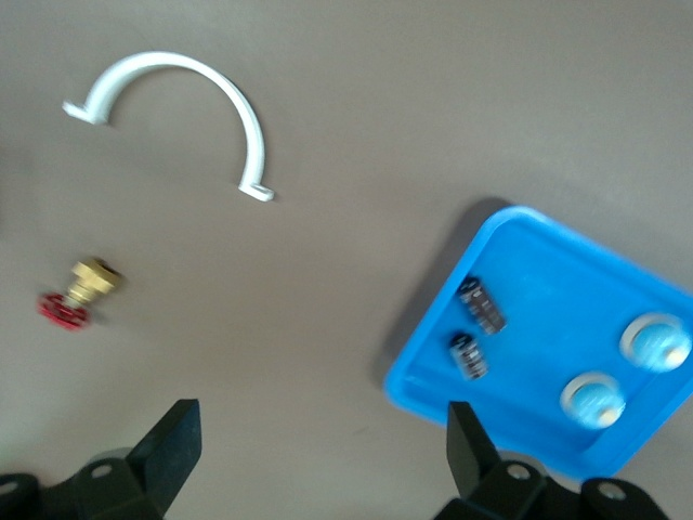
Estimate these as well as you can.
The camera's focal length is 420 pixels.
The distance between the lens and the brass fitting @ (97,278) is 17.3 in.
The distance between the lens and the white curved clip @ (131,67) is 14.6 in.
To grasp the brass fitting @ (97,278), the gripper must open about 2.0 in.
